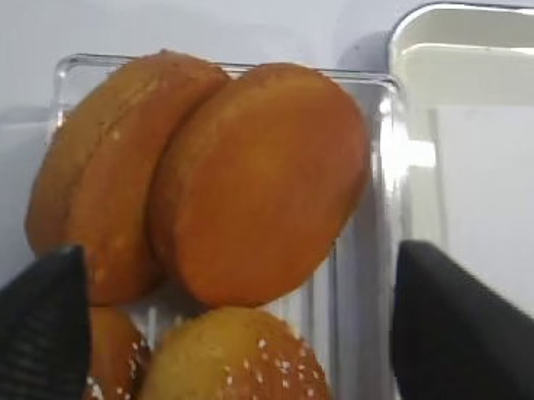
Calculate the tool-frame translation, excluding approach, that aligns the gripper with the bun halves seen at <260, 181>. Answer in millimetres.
10 right / 30 down

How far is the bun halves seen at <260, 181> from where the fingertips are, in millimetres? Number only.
133

